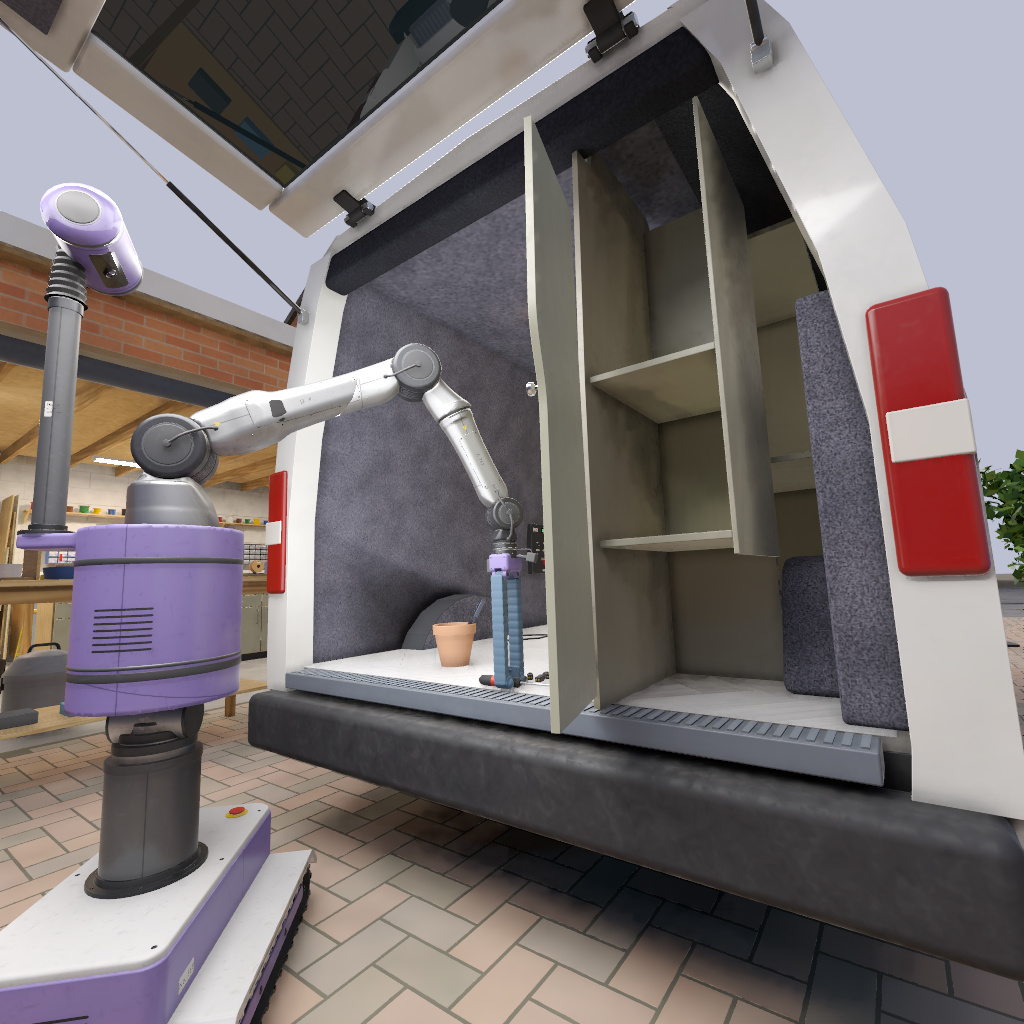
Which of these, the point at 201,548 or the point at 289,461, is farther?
the point at 289,461

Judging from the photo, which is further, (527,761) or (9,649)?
(9,649)

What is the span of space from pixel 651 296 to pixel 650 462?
1.712ft

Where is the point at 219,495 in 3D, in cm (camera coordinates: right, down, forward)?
(-486.2, -27.4, 863.2)

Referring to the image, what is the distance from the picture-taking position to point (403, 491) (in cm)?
224.8

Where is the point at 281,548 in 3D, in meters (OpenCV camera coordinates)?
(-0.789, 0.125, 1.777)

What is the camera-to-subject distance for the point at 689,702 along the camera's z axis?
108.6 centimetres

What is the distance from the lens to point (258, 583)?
290.2cm

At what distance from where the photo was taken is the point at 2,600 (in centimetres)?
206.8

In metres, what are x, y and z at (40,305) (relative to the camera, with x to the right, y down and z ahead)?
(-2.661, -1.165, 2.931)

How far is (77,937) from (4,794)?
6.160 feet

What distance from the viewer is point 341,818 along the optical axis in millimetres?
1733

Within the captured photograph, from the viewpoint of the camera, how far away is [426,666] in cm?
168.6

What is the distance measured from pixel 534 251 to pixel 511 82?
0.738 meters

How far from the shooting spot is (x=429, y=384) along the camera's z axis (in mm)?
1292

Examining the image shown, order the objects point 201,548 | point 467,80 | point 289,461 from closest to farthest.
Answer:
point 201,548 < point 467,80 < point 289,461

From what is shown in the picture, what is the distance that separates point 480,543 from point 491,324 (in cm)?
105.9

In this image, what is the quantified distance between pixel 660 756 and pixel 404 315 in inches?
72.37

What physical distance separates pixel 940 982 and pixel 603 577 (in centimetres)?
95.5

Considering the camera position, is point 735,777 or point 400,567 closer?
point 735,777

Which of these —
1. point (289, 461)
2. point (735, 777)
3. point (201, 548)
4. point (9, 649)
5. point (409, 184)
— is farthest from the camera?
point (9, 649)

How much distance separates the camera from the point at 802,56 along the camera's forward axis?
92.3 centimetres

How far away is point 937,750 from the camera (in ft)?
2.419
